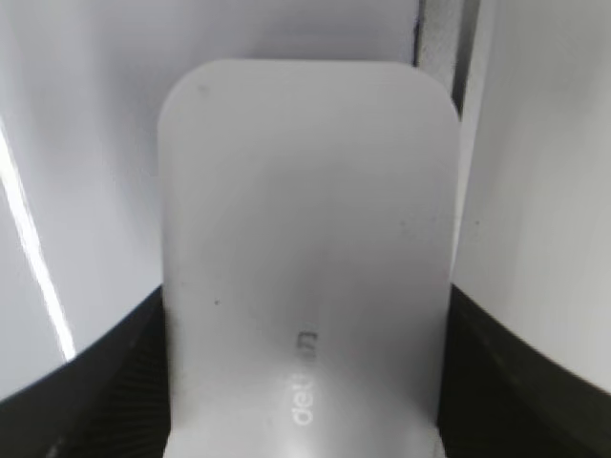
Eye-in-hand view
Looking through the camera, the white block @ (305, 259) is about ten centimetres away.
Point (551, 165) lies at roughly fourteen centimetres from the camera.
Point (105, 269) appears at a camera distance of fifteen centimetres.
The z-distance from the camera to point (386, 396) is ten centimetres.
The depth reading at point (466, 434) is nine centimetres.
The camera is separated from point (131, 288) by fifteen centimetres.
